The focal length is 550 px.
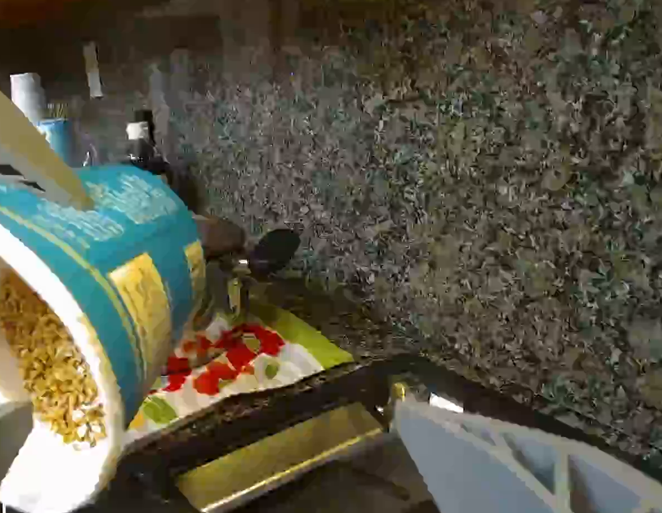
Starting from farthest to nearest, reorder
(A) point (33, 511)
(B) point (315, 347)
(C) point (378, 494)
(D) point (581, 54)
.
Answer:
1. (B) point (315, 347)
2. (D) point (581, 54)
3. (C) point (378, 494)
4. (A) point (33, 511)

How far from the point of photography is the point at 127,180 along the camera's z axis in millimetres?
164

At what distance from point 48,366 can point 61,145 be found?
892 mm

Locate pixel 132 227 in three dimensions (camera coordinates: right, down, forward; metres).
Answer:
(-0.054, -0.008, 0.143)

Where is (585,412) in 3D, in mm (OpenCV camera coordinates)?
(197, 118, 427)

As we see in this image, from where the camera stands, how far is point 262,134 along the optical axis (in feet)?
2.173

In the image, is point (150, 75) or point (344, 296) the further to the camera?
point (150, 75)

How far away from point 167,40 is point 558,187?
630 millimetres

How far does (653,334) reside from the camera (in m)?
0.376

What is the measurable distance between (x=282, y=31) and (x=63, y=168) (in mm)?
505

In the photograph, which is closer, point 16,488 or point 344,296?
point 16,488

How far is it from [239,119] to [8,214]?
2.014 feet

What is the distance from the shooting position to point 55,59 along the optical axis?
1245mm

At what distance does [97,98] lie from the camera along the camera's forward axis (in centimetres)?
108.2

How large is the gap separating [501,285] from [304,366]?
179 millimetres

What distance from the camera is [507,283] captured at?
0.457m

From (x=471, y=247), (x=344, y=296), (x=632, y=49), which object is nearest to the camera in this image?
(x=632, y=49)

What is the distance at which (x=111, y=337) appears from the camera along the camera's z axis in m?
0.111

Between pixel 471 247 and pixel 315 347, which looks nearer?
pixel 471 247

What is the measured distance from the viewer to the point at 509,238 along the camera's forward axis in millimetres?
446

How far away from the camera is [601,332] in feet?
1.330

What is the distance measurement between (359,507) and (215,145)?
569 mm

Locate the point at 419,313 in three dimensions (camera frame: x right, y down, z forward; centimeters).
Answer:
(8.7, 5.5, 53.8)
